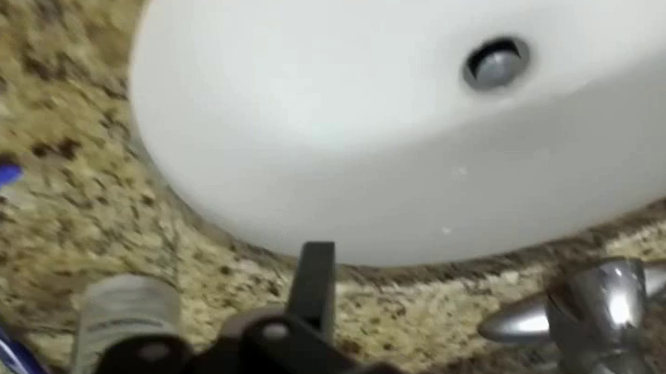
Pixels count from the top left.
(1) Give a pixel on the tap, and its distance along the optical axis in millimeters.
Solution: (604, 309), 371 mm
